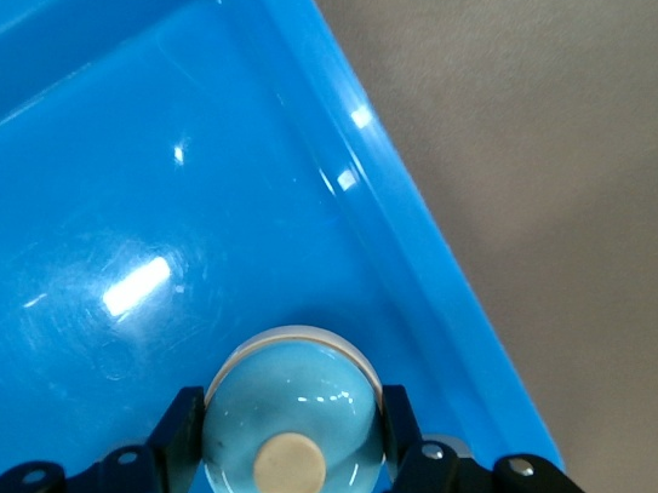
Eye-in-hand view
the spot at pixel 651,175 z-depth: 18.3 cm
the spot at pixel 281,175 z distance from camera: 18.3 cm
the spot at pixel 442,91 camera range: 18.4 cm
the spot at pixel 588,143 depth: 18.3 cm
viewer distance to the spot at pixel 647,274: 18.7 cm
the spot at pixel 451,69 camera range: 18.3 cm
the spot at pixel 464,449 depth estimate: 18.5 cm
